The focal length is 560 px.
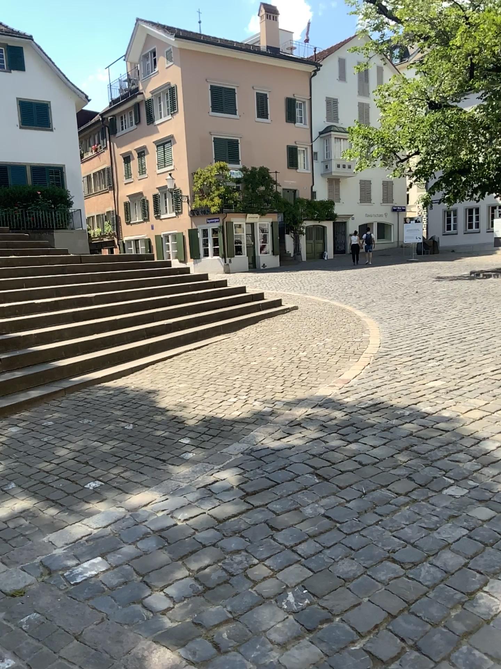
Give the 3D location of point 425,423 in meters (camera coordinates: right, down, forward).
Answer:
(1.35, 0.70, 4.33)

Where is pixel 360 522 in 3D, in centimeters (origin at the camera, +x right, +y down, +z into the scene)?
(57, 99, 291)

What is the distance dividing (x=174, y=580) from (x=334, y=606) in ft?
2.34

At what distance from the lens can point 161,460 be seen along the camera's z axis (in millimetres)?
3910

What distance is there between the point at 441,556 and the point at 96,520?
1810mm

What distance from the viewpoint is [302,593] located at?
7.75 feet

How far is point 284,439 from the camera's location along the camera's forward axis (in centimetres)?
420

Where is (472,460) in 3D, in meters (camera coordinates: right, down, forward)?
(1.43, 0.82, 3.60)

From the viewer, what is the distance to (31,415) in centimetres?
487

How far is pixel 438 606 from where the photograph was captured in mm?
2246

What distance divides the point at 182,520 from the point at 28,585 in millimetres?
827

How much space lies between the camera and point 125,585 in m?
2.47

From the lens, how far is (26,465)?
387cm

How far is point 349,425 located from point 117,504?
195 centimetres

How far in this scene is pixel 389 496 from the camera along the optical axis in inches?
125

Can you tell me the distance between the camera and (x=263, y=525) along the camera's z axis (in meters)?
2.93
